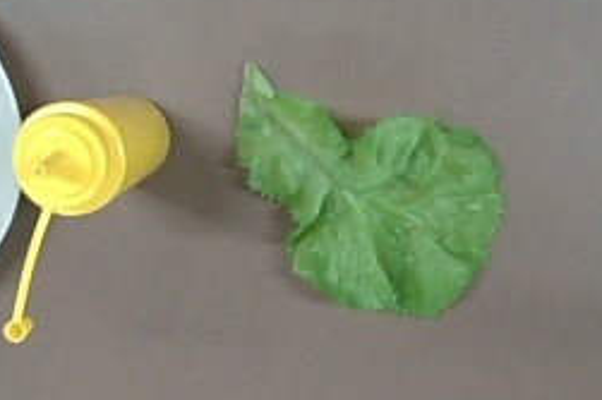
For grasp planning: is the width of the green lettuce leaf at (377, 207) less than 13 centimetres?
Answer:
yes
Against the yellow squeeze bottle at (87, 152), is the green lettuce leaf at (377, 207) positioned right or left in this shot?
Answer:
right
